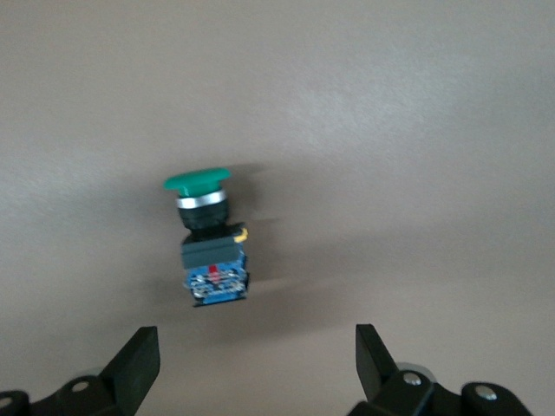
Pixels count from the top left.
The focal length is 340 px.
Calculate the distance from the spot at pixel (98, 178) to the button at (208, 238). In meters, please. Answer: roughly 0.086m
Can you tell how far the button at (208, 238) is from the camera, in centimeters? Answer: Roughly 20.2cm.
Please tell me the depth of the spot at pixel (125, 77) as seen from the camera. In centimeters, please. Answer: I'd estimate 20.6cm.
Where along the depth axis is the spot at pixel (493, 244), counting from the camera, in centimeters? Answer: Its depth is about 21.7cm.
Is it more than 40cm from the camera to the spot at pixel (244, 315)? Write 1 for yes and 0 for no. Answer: 0
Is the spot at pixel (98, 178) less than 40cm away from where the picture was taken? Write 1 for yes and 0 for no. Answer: 1
